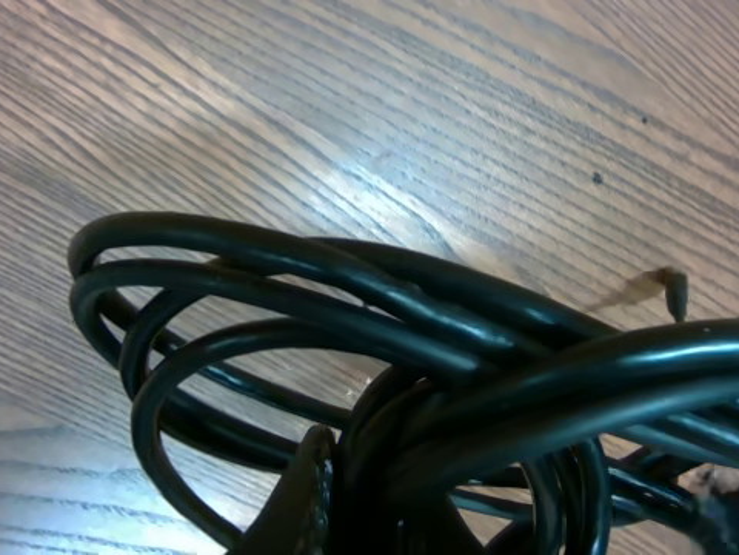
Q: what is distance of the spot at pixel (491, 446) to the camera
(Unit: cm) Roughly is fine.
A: 8 cm
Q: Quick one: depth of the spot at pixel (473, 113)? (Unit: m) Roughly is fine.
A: 0.24 m
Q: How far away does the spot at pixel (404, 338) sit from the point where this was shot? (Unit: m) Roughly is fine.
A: 0.08 m
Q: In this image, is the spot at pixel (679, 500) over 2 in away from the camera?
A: yep
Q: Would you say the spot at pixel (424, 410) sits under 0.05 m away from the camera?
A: nope
